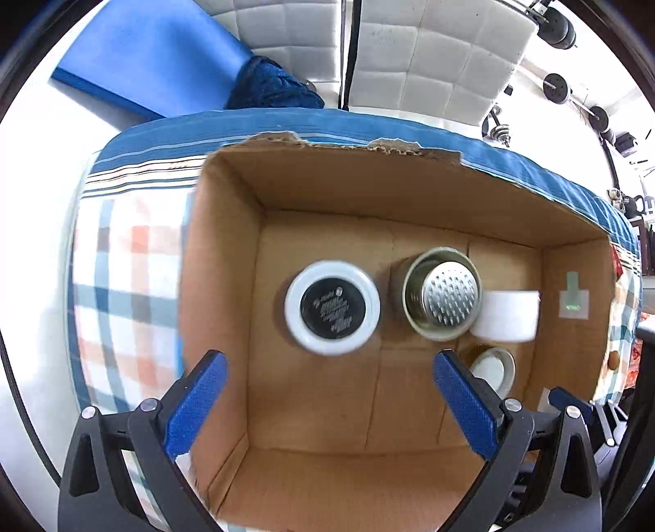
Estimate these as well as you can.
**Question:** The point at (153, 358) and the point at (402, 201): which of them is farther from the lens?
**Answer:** Comparing the point at (153, 358) with the point at (402, 201), the object at greater depth is the point at (153, 358).

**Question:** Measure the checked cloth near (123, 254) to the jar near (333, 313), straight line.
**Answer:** The checked cloth near (123, 254) and the jar near (333, 313) are 24.3 cm apart.

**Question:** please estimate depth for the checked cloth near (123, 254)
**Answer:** The checked cloth near (123, 254) appears at a camera distance of 21.5 cm.

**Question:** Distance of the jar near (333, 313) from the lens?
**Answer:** The jar near (333, 313) has a depth from the camera of 19.0 cm.

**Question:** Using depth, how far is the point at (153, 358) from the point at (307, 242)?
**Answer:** The 3D distance between the point at (153, 358) and the point at (307, 242) comes to 20.7 cm.

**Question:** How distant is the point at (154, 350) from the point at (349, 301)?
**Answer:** The Euclidean distance from the point at (349, 301) to the point at (154, 350) measures 21.2 cm.

